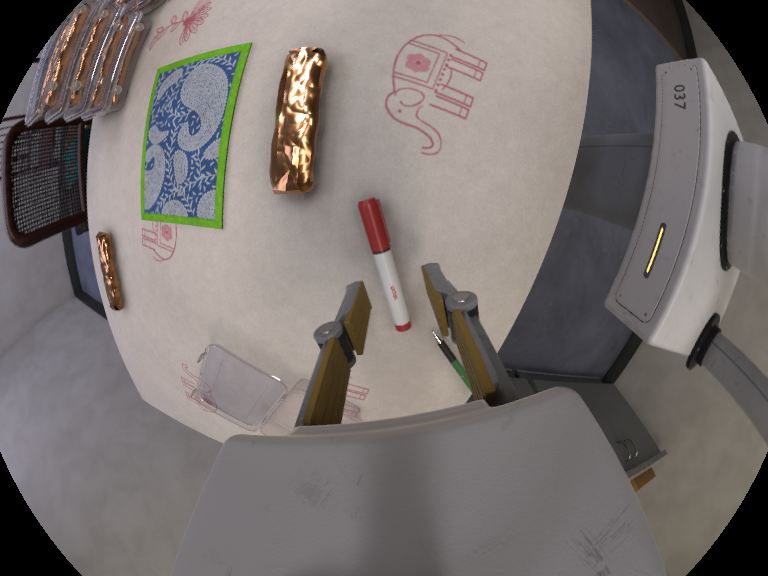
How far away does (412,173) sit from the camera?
0.21 m

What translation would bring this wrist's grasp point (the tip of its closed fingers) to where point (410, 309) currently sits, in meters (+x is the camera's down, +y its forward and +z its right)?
(0.016, 0.092, 0.020)

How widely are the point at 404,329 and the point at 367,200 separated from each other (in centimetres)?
13.2

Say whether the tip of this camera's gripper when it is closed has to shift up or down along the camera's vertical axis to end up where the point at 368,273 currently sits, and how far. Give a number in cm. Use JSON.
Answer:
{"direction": "up", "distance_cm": 2.1}

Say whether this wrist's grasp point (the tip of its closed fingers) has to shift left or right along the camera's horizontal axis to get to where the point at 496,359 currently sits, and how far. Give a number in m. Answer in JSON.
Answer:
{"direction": "right", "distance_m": 0.035}

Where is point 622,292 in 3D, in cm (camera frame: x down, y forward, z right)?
(0.4, 16.8, 23.5)

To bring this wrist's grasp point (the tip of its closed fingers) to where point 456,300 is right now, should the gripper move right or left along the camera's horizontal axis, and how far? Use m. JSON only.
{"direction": "right", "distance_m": 0.028}

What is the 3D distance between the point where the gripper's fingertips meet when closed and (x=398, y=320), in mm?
83

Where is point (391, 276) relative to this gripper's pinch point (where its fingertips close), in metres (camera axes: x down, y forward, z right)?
(-0.018, 0.059, -0.001)

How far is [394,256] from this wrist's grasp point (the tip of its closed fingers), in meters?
0.08

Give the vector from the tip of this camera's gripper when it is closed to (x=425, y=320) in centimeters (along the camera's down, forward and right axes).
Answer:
(2.8, 9.7, 3.7)

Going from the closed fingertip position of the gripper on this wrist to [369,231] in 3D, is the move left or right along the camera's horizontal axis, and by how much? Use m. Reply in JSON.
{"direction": "left", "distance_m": 0.021}

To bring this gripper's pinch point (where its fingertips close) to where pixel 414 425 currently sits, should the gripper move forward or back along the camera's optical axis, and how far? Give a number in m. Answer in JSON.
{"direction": "back", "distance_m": 0.121}

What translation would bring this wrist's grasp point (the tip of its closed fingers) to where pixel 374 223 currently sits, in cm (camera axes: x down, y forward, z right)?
(-6.2, 3.8, -1.6)

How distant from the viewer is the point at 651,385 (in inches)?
34.91

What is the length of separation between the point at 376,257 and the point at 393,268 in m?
0.02

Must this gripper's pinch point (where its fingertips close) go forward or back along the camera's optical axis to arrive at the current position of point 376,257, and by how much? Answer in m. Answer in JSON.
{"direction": "forward", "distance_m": 0.053}

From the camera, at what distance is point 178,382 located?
13.73 inches

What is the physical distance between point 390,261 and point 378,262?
0.01 meters

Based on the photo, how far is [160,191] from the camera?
205mm
